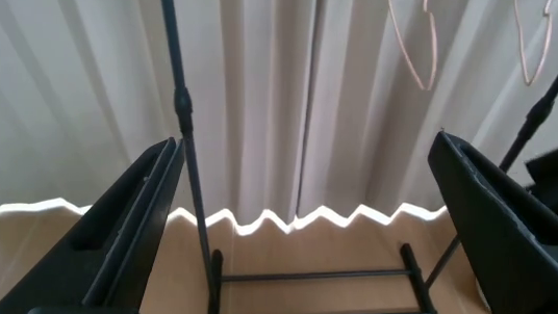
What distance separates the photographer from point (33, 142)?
1189mm

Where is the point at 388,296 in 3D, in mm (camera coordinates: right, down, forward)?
(402, 513, 1245)

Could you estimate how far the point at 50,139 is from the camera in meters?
1.180

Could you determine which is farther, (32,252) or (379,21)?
(32,252)

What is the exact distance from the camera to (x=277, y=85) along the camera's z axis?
1069 mm

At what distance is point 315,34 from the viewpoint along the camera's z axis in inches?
37.01

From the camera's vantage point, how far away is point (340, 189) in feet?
4.544

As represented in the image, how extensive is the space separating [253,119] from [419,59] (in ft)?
1.789

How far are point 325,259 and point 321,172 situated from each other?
349 mm

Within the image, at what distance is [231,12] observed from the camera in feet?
2.944

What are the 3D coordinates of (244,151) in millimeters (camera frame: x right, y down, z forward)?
(-122, -21, 1194)

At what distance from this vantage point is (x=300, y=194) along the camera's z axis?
135.5 centimetres

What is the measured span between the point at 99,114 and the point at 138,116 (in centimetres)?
12.7

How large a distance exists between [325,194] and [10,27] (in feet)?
3.828

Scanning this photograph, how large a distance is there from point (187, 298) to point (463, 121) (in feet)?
3.841

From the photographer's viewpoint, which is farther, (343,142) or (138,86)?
(343,142)

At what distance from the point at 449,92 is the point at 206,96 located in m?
0.808

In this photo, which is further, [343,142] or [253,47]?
[343,142]

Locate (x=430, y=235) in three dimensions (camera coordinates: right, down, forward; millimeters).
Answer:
(645, 335, 1450)

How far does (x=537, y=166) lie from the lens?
2.051 feet

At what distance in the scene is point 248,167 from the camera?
49.33 inches
